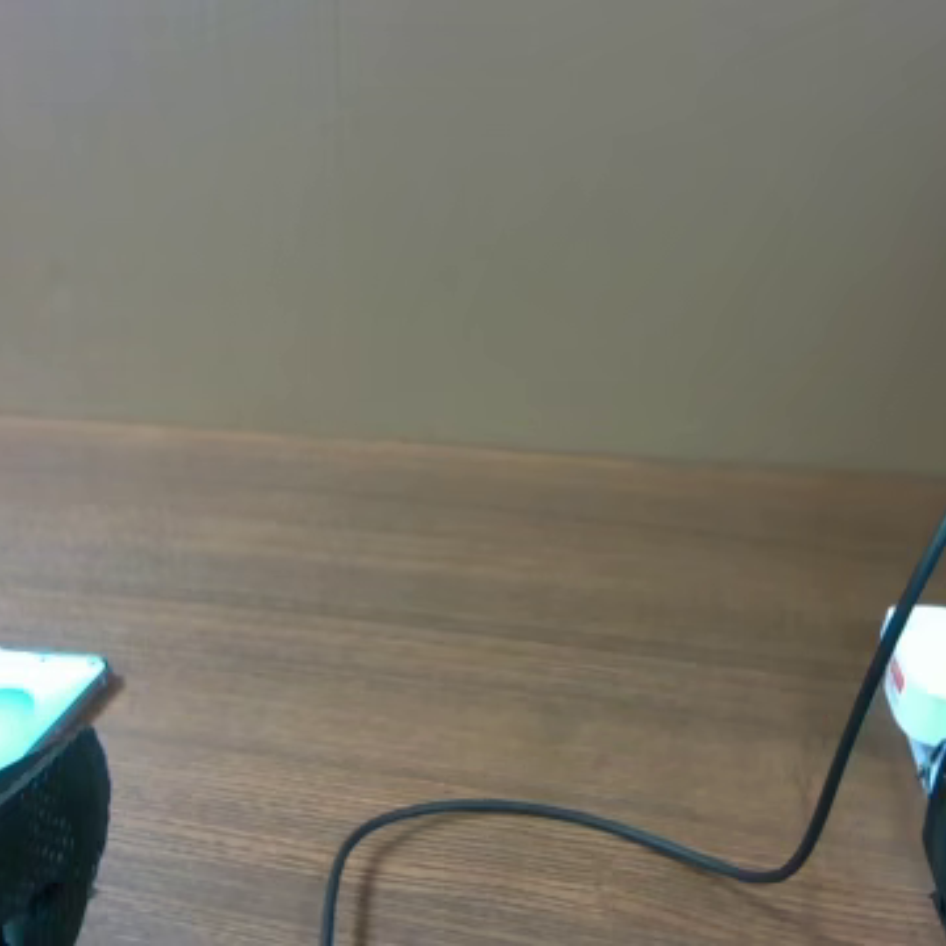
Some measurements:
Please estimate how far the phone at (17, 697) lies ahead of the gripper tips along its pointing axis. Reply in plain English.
That'd be 0.227m.
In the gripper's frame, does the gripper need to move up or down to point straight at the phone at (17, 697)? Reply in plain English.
Move the gripper down.
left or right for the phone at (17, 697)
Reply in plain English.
For the phone at (17, 697), it's left.
